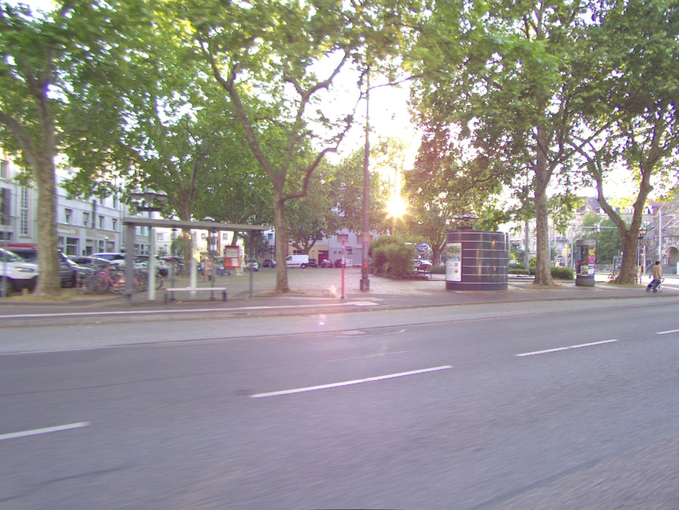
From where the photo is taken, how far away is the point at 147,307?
11.7 m

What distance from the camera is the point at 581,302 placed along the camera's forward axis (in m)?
15.6

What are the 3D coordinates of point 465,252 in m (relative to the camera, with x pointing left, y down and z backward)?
(-5.81, -0.10, -18.92)

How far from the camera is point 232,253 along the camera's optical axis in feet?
48.9

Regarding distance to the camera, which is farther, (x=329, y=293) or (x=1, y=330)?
(x=329, y=293)

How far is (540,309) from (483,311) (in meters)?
2.37

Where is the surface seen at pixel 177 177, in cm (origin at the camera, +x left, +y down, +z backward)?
(1150, -526, -3042)

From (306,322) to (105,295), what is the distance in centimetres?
851

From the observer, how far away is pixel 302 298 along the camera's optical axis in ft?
47.5

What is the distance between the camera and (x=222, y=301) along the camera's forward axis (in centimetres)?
1346

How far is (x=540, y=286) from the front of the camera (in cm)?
2114

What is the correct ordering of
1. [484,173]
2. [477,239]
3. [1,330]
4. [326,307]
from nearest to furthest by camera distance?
[1,330] < [326,307] < [477,239] < [484,173]

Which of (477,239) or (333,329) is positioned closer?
(333,329)

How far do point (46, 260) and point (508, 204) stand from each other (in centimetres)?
2766

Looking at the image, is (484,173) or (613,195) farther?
(613,195)

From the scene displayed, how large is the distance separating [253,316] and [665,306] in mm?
14297

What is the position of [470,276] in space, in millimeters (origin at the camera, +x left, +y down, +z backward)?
(-6030, 950, -18877)

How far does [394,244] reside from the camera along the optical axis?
33717mm

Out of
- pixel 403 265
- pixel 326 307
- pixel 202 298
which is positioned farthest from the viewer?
pixel 403 265

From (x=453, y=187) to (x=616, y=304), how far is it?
13.8 metres

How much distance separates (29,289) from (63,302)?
18.6 ft

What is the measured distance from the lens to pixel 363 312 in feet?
41.6

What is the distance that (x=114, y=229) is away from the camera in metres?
61.2
